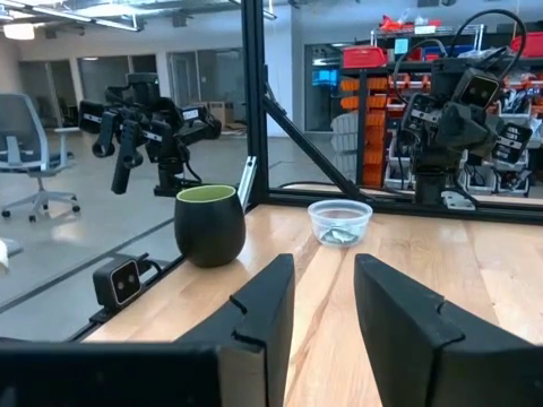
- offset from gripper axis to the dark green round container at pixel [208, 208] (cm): left 11.5, down 11.6
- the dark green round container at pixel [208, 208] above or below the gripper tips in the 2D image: above
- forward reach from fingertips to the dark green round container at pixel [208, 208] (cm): 35.5
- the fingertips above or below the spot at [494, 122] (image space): below
